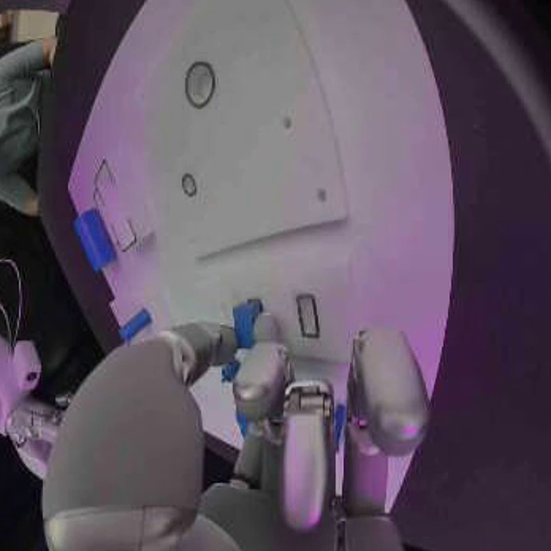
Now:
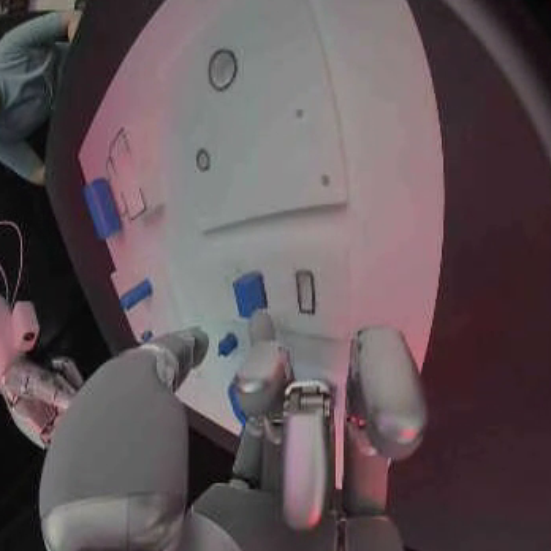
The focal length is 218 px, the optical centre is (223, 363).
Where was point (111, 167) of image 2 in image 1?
[99, 198]
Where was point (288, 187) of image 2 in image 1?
[282, 206]
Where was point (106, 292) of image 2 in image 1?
[107, 320]
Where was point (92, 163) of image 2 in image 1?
[81, 194]
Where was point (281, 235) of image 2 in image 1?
[277, 257]
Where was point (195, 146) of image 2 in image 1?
[180, 170]
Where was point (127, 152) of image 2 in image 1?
[112, 183]
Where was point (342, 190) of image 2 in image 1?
[342, 205]
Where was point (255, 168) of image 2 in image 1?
[245, 188]
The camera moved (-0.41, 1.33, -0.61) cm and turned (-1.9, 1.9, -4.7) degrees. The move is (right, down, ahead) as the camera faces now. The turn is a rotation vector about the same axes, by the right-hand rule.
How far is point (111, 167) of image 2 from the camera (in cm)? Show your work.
In image 1: (99, 198)
Lens distortion: too large to triangulate
Estimated depth ≈ 17.5 cm
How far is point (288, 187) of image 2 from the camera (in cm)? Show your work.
In image 1: (282, 206)
Lens distortion: too large to triangulate
Estimated depth ≈ 10.1 cm
